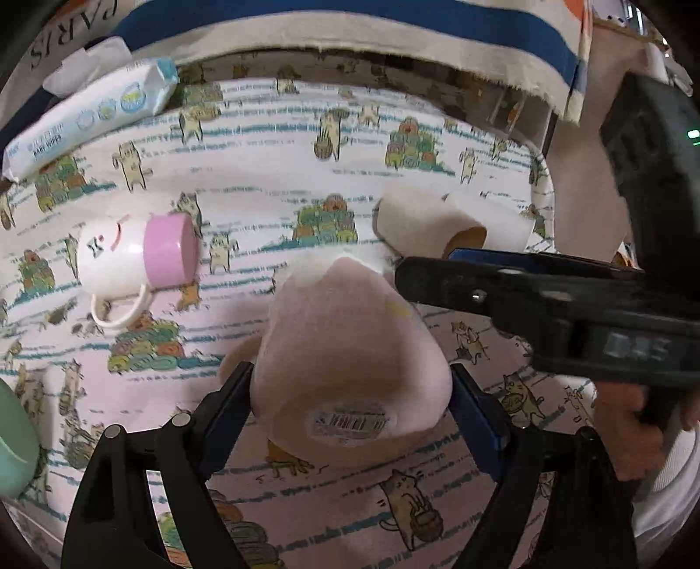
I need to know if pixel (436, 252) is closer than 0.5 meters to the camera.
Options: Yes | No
Yes
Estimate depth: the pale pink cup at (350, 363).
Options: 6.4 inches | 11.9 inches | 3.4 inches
3.4 inches
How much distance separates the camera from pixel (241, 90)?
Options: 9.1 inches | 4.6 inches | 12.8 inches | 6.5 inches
9.1 inches
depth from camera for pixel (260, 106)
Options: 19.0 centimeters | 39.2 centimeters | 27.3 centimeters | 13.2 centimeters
19.0 centimeters
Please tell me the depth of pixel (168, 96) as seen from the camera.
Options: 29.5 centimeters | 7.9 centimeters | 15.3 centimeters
15.3 centimeters
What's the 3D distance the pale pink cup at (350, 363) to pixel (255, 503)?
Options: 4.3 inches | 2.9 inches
4.3 inches
